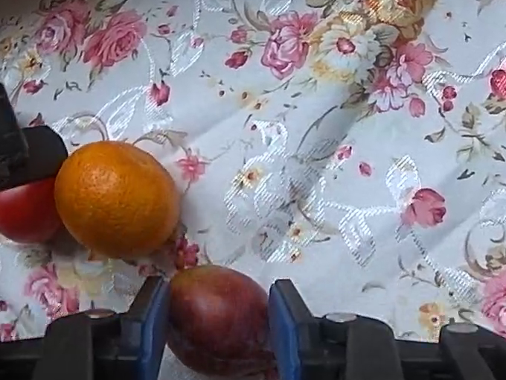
1. Seen from the wrist camera, is moving the tomato at x=22, y=214 toward the orange at x=114, y=194 a move to the right or to the left?
right
2. I need to know whether the orange at x=114, y=194 is narrow enough for fingers that open to 0.029 m. Is it?
Nope
